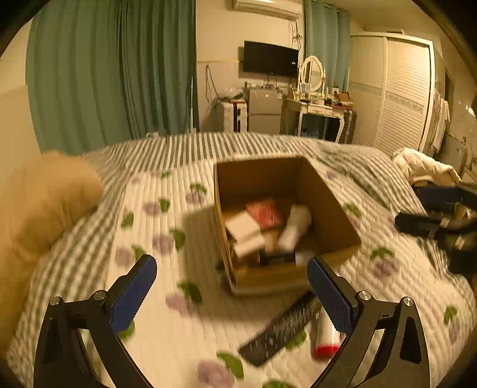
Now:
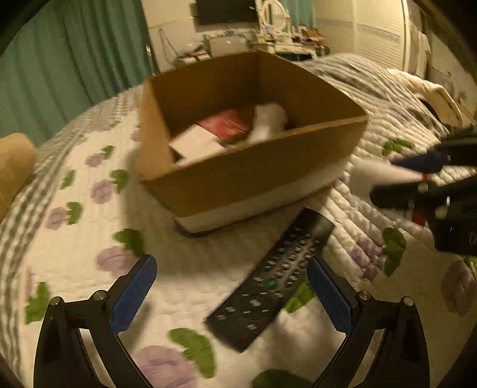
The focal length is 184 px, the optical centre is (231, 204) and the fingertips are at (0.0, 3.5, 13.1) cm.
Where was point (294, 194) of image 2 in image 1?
[304, 283]
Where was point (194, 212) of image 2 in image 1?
[242, 286]
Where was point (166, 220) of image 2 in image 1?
[216, 281]
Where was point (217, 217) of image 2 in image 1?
[254, 290]
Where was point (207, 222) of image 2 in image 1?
[247, 291]
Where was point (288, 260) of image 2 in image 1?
[293, 318]
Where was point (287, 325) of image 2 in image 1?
[285, 356]
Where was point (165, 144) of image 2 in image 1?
[222, 224]
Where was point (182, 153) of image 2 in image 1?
[234, 235]
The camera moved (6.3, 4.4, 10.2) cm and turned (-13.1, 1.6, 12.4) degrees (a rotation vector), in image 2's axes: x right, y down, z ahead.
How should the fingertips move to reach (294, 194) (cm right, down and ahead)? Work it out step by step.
In image 1: (304, 283)
Lens distortion: too large to triangulate
Depth ≈ 17.3 cm
Right of the camera ≈ 6.3 cm
Down from the camera ≈ -1.0 cm
Offset = (right, down, depth) − fingertips = (6.3, -1.0, 17.3) − (0.0, 3.5, 13.1) = (6.3, -4.5, 4.2) cm
Between the fingers? no
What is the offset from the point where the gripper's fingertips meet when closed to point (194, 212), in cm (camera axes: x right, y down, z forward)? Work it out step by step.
In image 1: (242, 286)
Lens distortion: too large to triangulate
Depth ≈ 14.5 cm
Right of the camera = (x − centre x) × depth / focal length = (194 − 231) × 14.5 / 184 = -2.9 cm
Down from the camera = (y − centre y) × depth / focal length = (212 − 204) × 14.5 / 184 = 0.6 cm
Offset = (right, down, depth) − fingertips = (-2.9, 0.6, 14.5) − (0.0, 3.5, 13.1) = (-2.9, -2.9, 1.4) cm
Between the fingers? no
